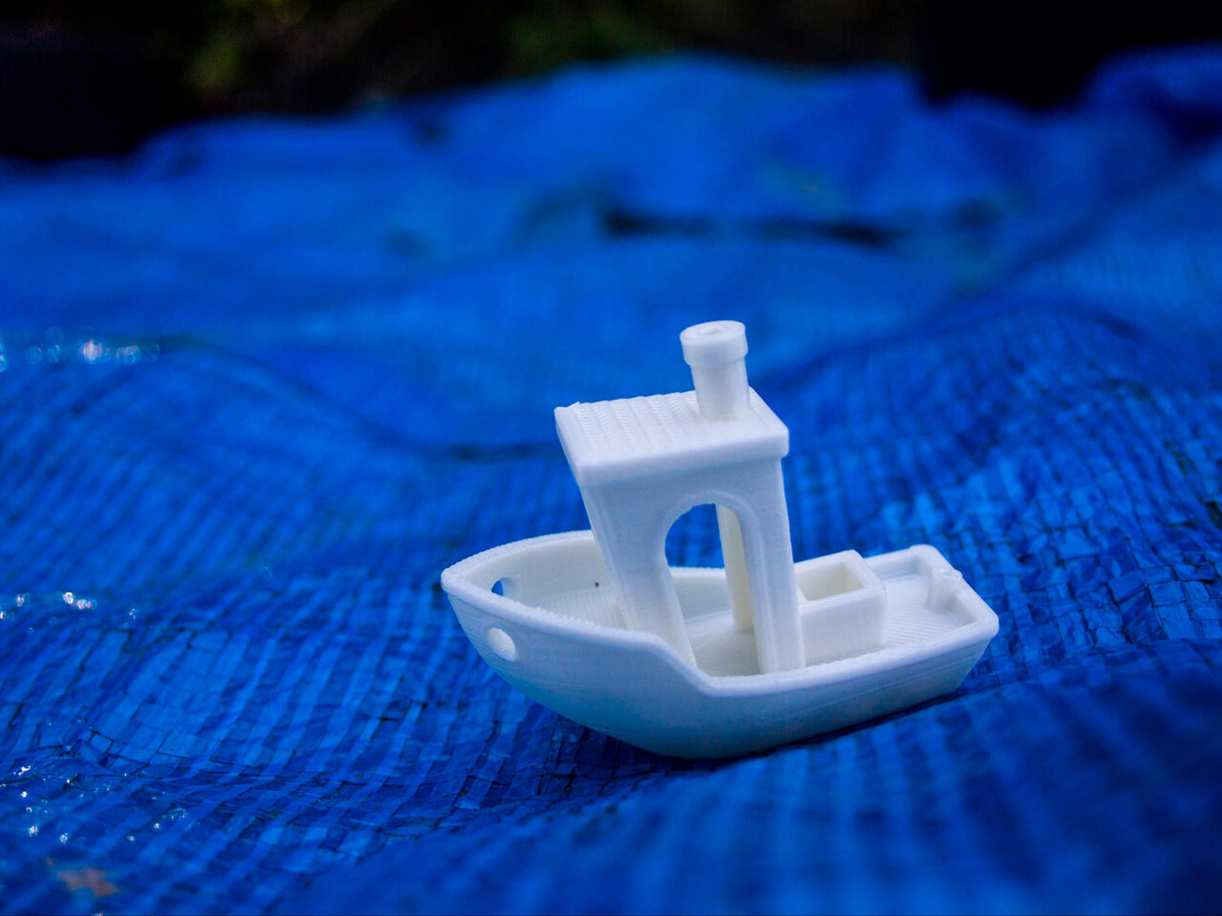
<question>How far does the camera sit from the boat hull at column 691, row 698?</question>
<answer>The distance from the camera to the boat hull at column 691, row 698 comes out to 13.8 cm.</answer>
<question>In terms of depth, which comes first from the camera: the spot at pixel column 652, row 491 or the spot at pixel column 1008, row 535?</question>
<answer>Between the spot at pixel column 652, row 491 and the spot at pixel column 1008, row 535, the one that comes first in depth is the spot at pixel column 652, row 491.</answer>
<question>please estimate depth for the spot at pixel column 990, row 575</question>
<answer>The distance from the camera to the spot at pixel column 990, row 575 is 17.7 cm.</answer>
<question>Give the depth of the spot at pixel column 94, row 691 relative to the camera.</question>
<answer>The distance from the camera to the spot at pixel column 94, row 691 is 17.3 cm.</answer>
